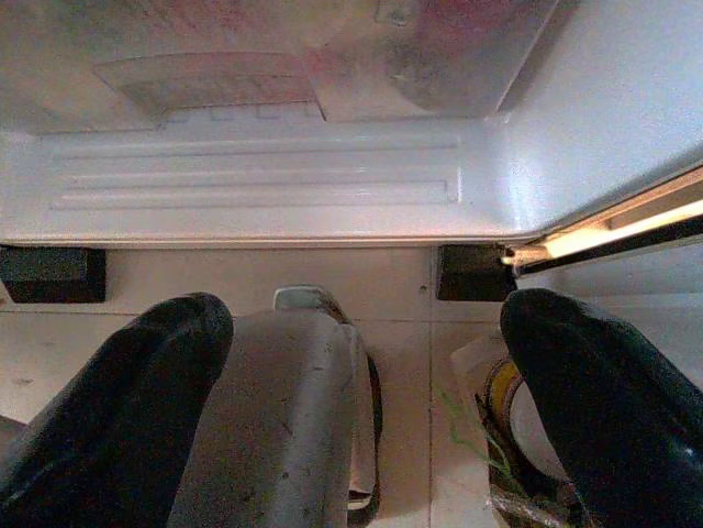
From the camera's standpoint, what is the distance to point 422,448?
1.733 ft

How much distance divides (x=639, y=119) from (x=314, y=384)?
0.233 meters

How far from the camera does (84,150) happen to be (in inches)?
17.29

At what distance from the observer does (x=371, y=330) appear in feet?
1.718

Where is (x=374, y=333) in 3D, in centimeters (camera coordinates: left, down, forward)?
(-2.6, 8.8, 52.4)

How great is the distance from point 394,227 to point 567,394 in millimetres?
361

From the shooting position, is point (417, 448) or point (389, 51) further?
point (417, 448)

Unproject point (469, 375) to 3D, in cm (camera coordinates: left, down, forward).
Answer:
(-13.0, 12.9, 49.2)

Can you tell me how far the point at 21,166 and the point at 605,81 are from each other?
52.9 centimetres

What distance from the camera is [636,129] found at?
0.248 metres

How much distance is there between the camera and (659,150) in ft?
0.751

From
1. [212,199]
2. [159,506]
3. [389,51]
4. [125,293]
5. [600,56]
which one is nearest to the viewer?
[159,506]

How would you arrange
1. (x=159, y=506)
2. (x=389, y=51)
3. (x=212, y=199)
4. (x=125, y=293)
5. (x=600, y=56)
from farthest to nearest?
(x=125, y=293) > (x=212, y=199) > (x=389, y=51) > (x=600, y=56) > (x=159, y=506)

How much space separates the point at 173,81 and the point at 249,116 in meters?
0.078

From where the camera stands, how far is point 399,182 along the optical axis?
0.427 metres

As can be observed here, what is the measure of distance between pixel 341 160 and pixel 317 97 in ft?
0.191

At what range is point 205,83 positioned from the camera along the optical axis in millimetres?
400

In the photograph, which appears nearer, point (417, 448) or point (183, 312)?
point (183, 312)

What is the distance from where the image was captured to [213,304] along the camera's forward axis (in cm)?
9.5

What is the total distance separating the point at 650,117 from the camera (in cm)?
23.5

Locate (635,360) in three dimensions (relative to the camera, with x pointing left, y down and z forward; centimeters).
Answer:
(-4.3, 1.5, 6.7)

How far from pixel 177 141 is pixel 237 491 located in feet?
1.248

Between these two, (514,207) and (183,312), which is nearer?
(183,312)
